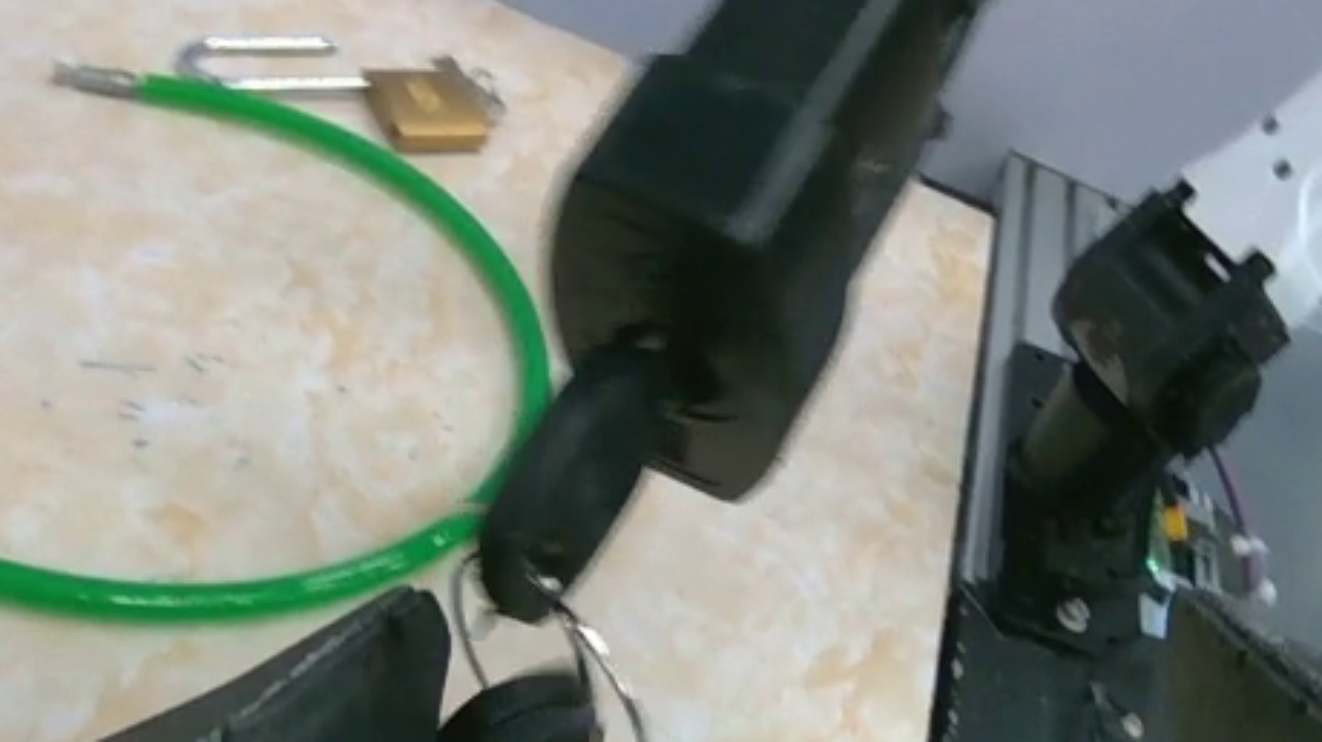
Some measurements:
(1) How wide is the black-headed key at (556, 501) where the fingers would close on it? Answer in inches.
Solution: Approx. 0.5 in.
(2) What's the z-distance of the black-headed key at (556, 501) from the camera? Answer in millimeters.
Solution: Approx. 116 mm.
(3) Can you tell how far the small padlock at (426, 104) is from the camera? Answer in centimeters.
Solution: Approx. 61.5 cm.
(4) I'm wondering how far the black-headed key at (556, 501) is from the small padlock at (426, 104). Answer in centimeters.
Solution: Approx. 55.4 cm.
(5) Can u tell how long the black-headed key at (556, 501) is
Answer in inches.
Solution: Approx. 1.2 in.
